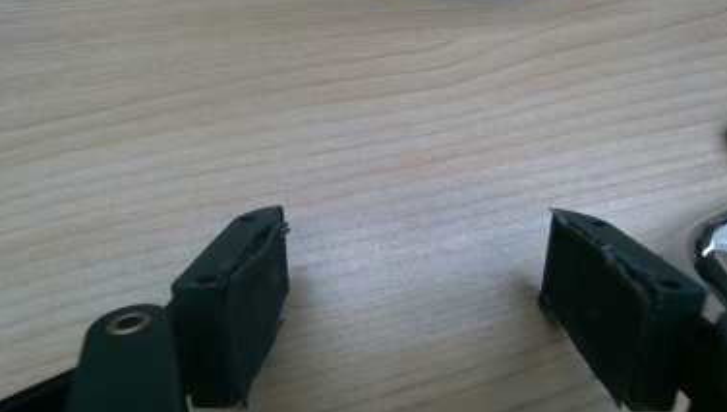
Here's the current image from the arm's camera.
Q1. Report the depth value at pixel <385, 95>. Answer in a sentence.
A1. The distance from the camera to pixel <385, 95> is 5.5 inches.

Q2. What distance separates pixel <401, 103> from pixel <99, 24>? Answer in a sentence.
A2. The direct distance between pixel <401, 103> and pixel <99, 24> works out to 4.7 inches.

Q3. What is the depth value of pixel <99, 24>? Answer in a sentence.
A3. The range from the camera to pixel <99, 24> is 6.4 inches.

